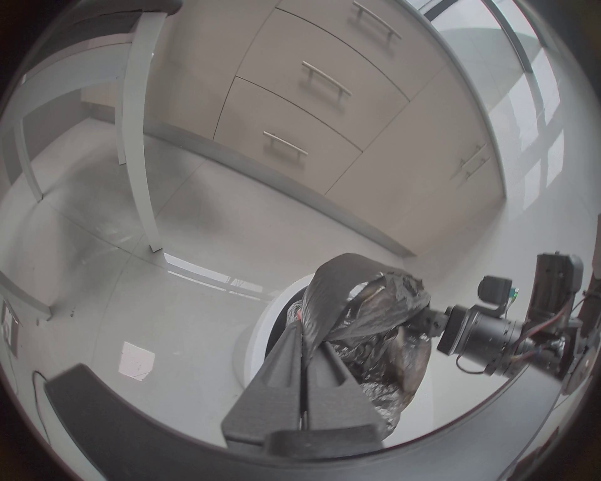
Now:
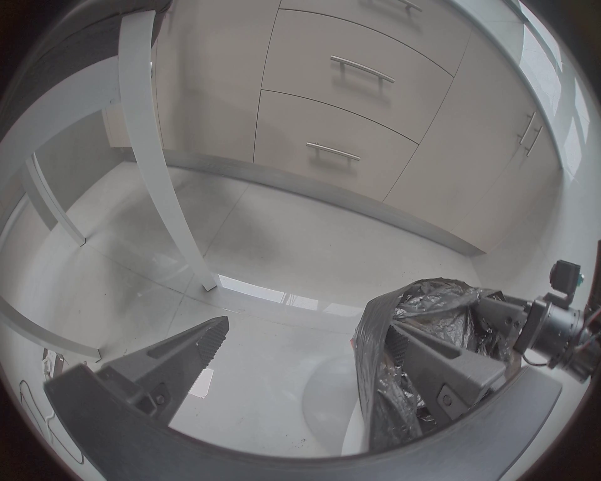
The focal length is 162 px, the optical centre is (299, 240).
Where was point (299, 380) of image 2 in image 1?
[230, 338]
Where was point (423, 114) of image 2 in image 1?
[372, 127]
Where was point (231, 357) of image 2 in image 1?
[170, 314]
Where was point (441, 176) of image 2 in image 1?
[379, 182]
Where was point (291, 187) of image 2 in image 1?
[244, 169]
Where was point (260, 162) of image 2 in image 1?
[219, 141]
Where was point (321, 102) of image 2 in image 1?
[285, 99]
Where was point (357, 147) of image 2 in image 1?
[308, 144]
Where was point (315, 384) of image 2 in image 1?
[245, 343]
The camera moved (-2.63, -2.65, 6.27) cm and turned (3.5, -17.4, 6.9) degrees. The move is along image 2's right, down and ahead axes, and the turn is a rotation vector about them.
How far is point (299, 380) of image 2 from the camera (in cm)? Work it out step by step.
In image 1: (230, 338)
Lens distortion: too large to triangulate
Depth by eye ≈ 25.3 cm
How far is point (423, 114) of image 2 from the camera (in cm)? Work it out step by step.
In image 1: (372, 127)
Lens distortion: too large to triangulate
Depth by eye ≈ 28.5 cm
